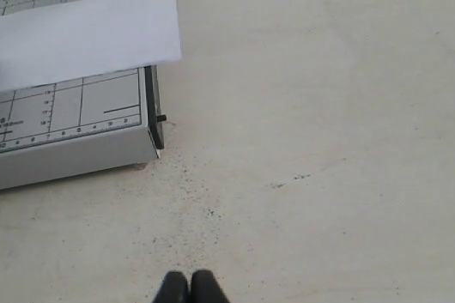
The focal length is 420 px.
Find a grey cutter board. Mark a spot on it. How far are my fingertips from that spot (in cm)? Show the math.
Where the fingertips would meet: at (188, 301), depth ≈ 12.0 cm
Grey cutter board: at (2, 141), depth ≈ 27.1 cm
Forward = object depth - fingertip depth = 27.1 - 12.0 = 15.1 cm
Right of the fingertips ≈ -11.9 cm
Down from the fingertips ≈ -6.2 cm
Distance = √(forward² + right² + down²) = √(15.1² + (-11.9)² + (-6.2)²) = 20.2 cm
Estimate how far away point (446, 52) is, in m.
0.30
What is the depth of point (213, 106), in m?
0.31
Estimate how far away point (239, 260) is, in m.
0.23
